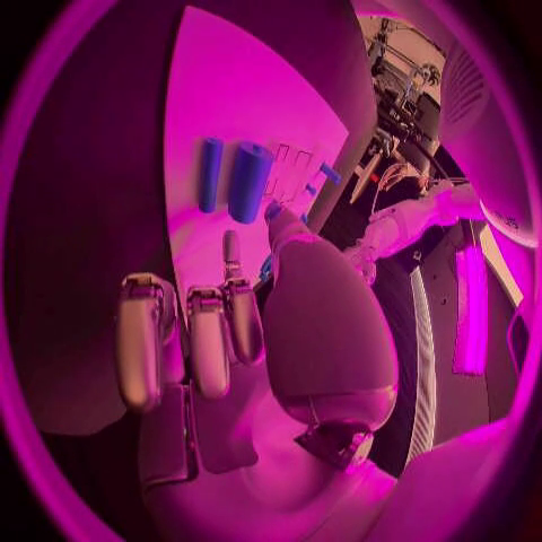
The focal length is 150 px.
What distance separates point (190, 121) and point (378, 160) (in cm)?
183.3

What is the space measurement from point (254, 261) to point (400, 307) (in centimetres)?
214.0

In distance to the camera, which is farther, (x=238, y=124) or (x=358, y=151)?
(x=358, y=151)

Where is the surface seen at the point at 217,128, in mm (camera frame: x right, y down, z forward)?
(-38, -87, 92)

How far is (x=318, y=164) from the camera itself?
0.857 ft

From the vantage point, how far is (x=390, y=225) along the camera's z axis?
1.133 feet

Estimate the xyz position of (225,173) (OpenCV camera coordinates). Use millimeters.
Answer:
(-39, -72, 127)

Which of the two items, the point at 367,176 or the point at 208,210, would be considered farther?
the point at 367,176

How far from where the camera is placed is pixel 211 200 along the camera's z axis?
11.5 centimetres

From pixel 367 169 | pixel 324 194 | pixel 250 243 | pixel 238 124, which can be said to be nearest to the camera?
pixel 238 124

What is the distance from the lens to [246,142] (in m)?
0.12

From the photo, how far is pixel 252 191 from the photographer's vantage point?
0.419 feet

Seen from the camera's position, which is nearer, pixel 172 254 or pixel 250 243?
pixel 172 254

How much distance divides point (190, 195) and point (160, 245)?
1.82 inches

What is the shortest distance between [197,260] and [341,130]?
1.111ft

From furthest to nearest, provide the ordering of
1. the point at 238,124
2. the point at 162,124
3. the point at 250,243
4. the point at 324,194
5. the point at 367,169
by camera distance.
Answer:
the point at 367,169, the point at 324,194, the point at 250,243, the point at 238,124, the point at 162,124

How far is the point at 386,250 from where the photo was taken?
36.0cm

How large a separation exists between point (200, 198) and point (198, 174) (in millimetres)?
17

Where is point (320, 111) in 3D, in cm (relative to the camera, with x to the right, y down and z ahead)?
(7.4, -17.9, 16.0)

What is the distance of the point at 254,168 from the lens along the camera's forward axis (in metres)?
0.11

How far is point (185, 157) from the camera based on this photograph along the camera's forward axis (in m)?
0.09

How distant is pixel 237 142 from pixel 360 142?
541 millimetres

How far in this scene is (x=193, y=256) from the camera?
160 millimetres
